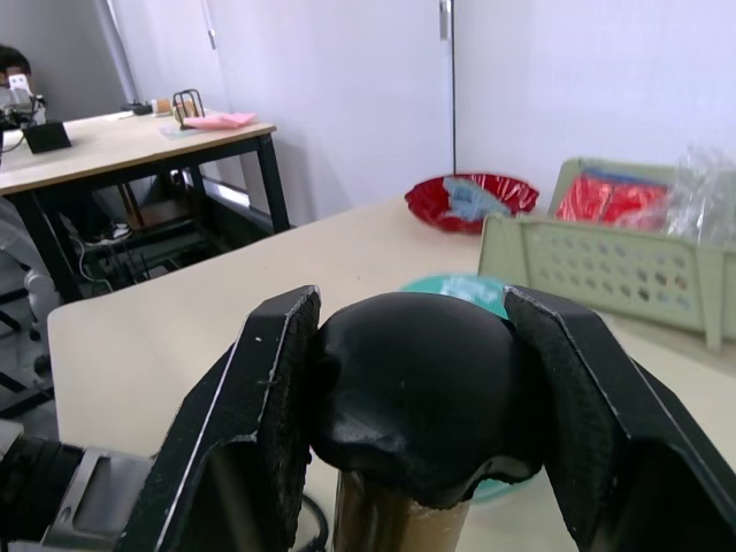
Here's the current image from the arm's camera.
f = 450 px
### How far into the scene is the spot at pixel (718, 189), counting from the camera?
A. 144 millimetres B. 514 millimetres C. 970 millimetres D. 273 millimetres
B.

### How long would a straight line from the spot at pixel (465, 208) to the spot at pixel (718, 189) be?
A. 368 millimetres B. 193 millimetres C. 702 millimetres
A.

### camera to the spot at pixel (531, 245) distance pls
A. 289 millimetres B. 522 millimetres
B.

### what depth is the spot at pixel (175, 431) at
A. 92 millimetres B. 60 millimetres
B.

### closer one? the spot at pixel (644, 33) / the spot at pixel (711, 221)
A. the spot at pixel (644, 33) B. the spot at pixel (711, 221)
B.

